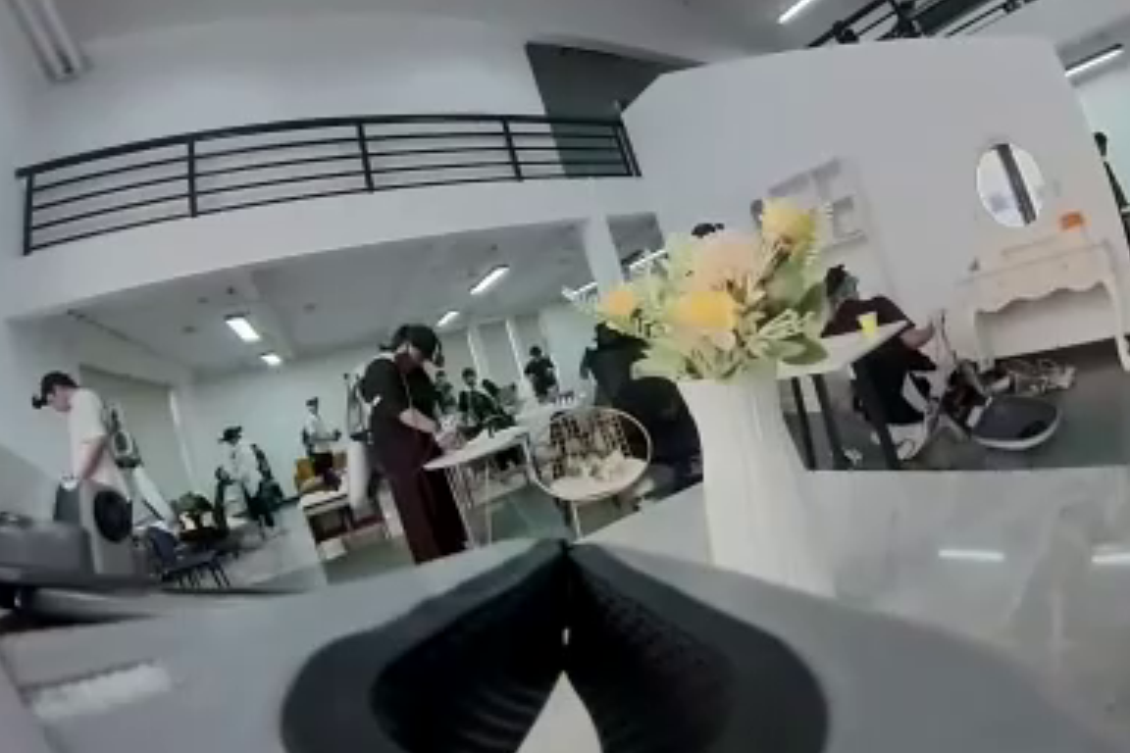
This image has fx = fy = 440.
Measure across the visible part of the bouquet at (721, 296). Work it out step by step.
True size ≈ 17.8 cm
Edges: (602, 320), (821, 276)
Apparent size = sqrt((821 - 602)^2 + (320 - 276)^2) = 223 px
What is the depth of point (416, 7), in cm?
418.0
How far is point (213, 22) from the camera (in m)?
3.184
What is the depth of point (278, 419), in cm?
640.1
